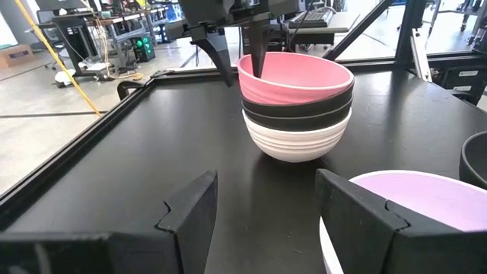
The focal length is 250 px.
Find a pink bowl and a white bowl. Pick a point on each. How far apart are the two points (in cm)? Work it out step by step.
Pink bowl: pixel (303, 78), depth ≈ 38.3 cm
White bowl: pixel (294, 147), depth ≈ 31.3 cm
Offset across the image ≈ 10.8 cm
Depth offset = 38.3 - 31.3 = 7.0 cm
Distance = sqrt(offset across the image^2 + depth offset^2) = sqrt(10.8^2 + 7.0^2) = 12.9 cm
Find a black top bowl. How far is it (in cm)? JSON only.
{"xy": [316, 122], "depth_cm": 29.0}
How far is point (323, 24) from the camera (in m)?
0.999
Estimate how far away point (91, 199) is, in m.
0.343
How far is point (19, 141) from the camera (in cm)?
232.3
